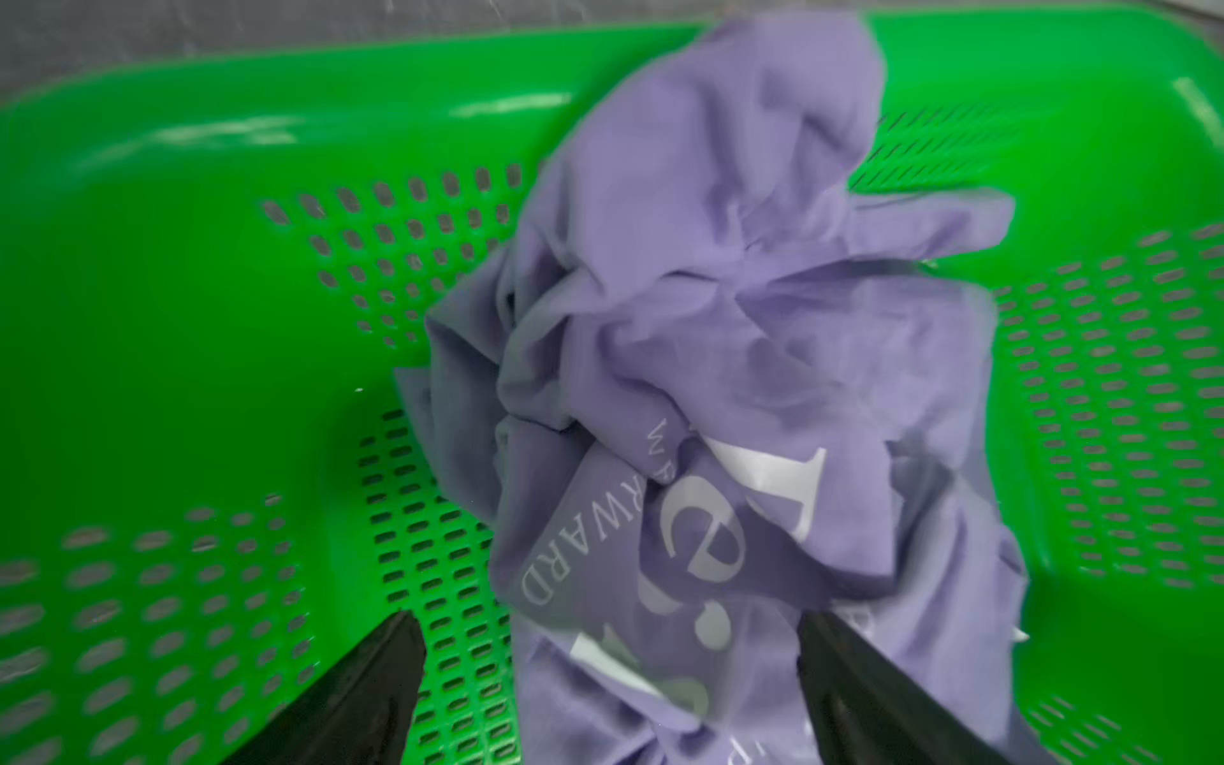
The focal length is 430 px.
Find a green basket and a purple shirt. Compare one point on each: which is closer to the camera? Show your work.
Green basket: pixel (199, 333), depth: about 9.8 cm
Purple shirt: pixel (728, 333), depth: about 13.3 cm
Comparison: 9.8 < 13.3
Closer: green basket
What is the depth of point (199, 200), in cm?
8.2
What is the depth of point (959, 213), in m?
0.162
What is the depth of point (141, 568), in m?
0.095
